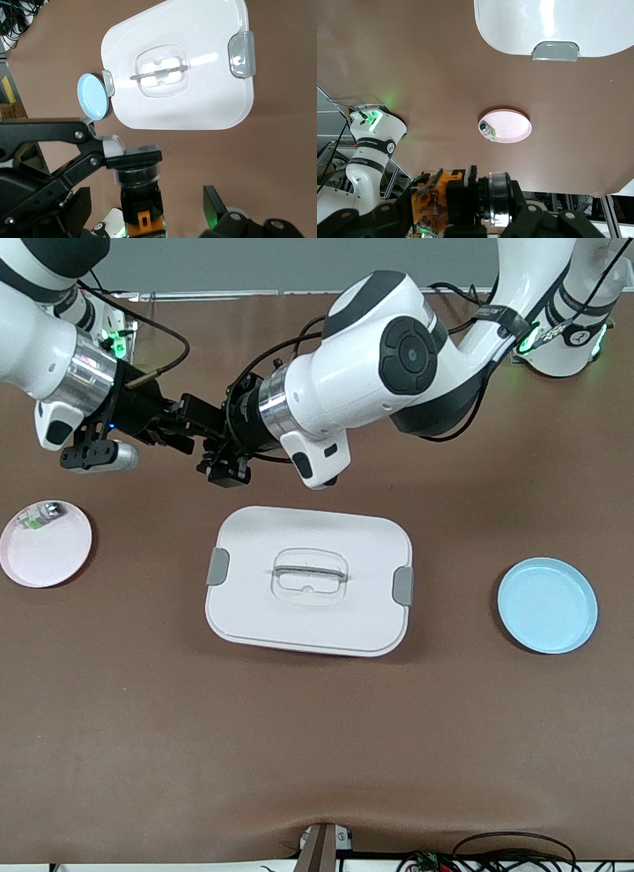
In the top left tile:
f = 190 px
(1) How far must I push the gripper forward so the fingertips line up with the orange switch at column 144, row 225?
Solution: roughly 0.074 m
